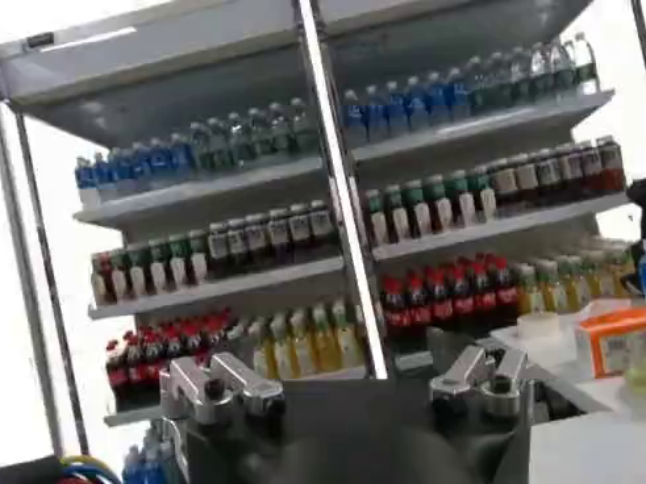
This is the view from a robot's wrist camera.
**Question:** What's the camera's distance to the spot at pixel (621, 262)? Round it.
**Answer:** ~1.35 metres

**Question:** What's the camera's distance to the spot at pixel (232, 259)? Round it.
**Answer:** ~1.51 metres

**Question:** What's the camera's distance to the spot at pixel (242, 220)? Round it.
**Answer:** ~1.51 metres

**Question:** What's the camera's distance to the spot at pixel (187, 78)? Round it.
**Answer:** ~1.47 metres

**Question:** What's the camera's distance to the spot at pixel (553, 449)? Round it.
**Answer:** ~0.58 metres

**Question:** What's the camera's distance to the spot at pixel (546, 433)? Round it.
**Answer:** ~0.62 metres

